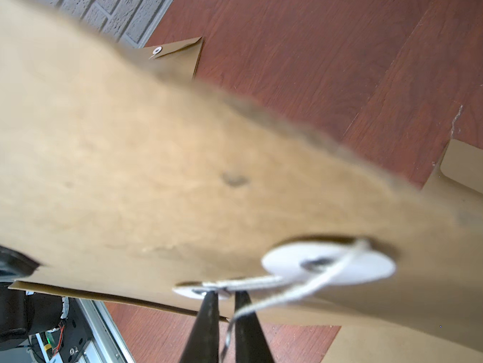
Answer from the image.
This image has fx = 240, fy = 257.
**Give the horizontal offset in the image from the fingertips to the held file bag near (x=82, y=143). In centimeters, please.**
2.1 cm left

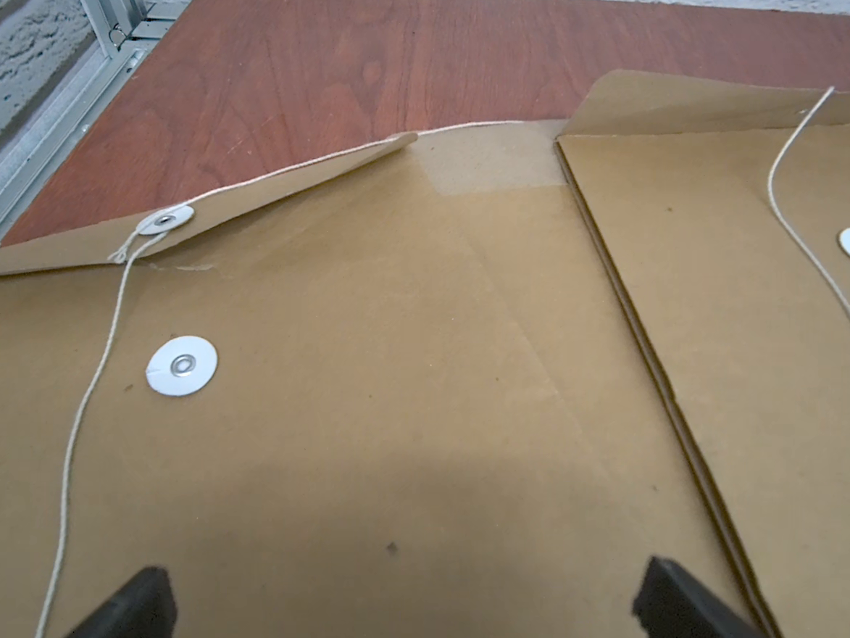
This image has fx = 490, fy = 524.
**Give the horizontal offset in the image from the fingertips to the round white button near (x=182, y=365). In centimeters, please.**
8.6 cm left

